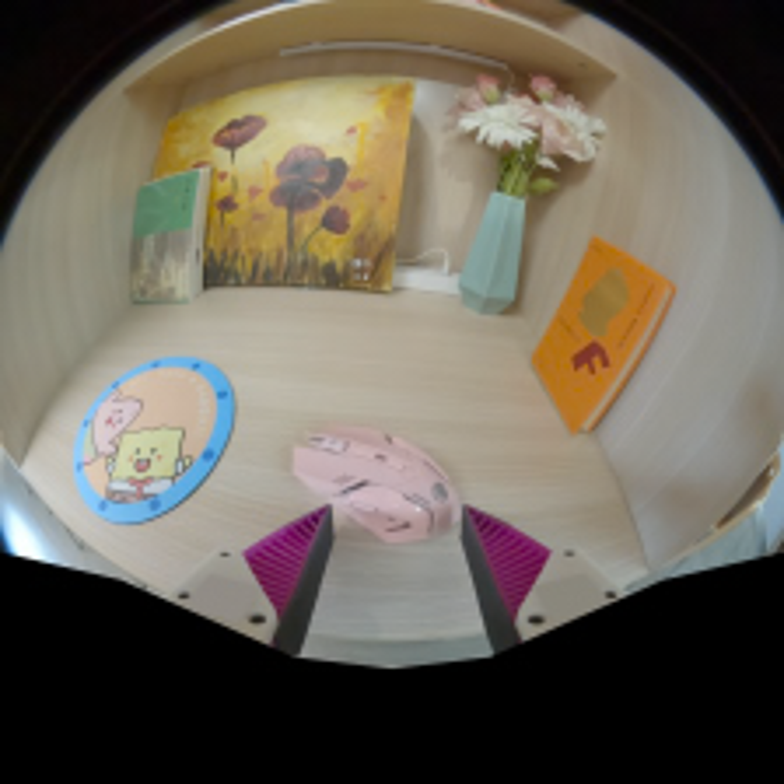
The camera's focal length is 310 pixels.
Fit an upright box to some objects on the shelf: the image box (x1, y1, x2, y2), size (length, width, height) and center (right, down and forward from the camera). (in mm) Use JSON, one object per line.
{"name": "pink computer mouse", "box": [294, 427, 462, 542], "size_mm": [115, 58, 40], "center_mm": [-10, 62, 200]}

